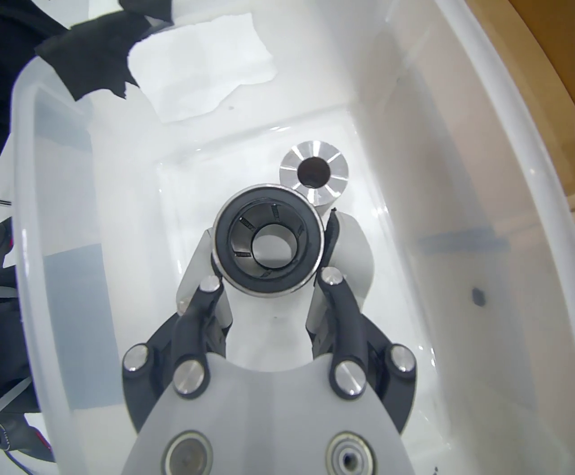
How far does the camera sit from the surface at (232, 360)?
16 cm

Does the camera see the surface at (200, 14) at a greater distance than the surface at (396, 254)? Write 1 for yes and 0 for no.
0

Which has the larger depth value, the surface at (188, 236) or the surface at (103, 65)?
The surface at (188, 236)

